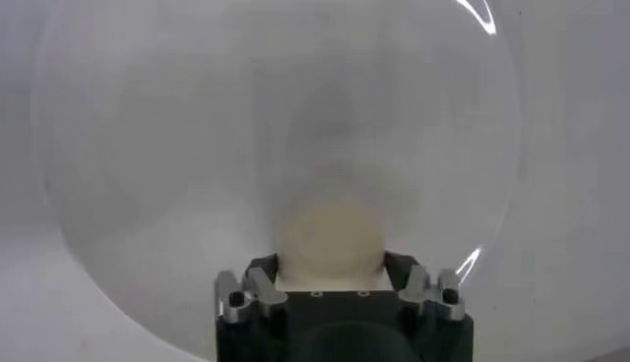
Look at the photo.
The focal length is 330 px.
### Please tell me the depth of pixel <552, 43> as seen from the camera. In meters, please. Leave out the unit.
0.268

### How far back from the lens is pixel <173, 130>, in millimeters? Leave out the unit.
204

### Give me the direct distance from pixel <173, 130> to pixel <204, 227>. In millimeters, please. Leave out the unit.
66

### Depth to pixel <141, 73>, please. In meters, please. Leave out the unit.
0.195

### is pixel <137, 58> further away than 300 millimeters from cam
No

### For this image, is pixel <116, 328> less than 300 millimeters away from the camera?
Yes

